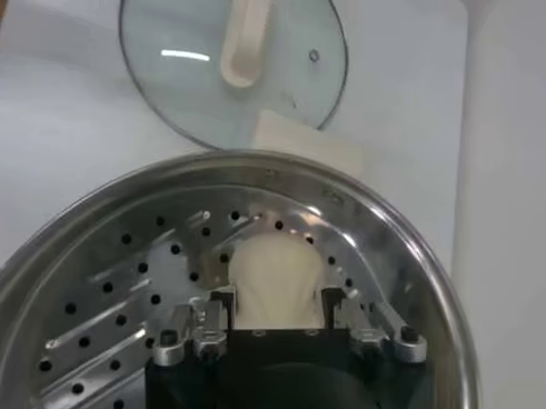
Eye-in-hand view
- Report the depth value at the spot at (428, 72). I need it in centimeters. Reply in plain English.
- The spot at (428, 72) is at a depth of 50.2 centimeters.
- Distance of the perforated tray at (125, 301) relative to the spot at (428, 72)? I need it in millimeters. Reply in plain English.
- The spot at (428, 72) and the perforated tray at (125, 301) sit about 471 millimeters from each other.
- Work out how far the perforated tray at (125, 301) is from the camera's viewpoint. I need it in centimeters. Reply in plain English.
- From where the picture was taken, the perforated tray at (125, 301) is about 23.0 centimeters away.
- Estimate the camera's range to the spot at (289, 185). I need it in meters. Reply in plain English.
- The spot at (289, 185) is at a depth of 0.249 meters.
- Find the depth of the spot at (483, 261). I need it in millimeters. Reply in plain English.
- The range from the camera to the spot at (483, 261) is 453 millimeters.
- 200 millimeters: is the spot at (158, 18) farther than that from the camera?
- yes
